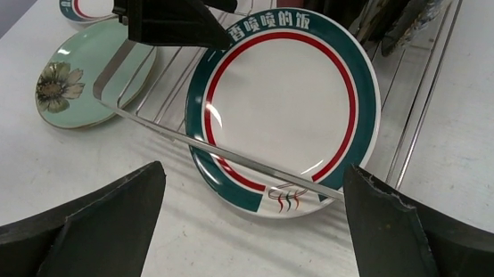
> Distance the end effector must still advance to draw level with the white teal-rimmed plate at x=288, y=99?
6.5 inches
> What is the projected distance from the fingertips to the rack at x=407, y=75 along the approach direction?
8.7 inches
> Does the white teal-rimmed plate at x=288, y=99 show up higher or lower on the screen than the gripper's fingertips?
higher
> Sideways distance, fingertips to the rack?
right 6.4 inches
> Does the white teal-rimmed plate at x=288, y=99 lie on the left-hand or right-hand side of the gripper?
right
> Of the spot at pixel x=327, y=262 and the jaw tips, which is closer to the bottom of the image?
the spot at pixel x=327, y=262
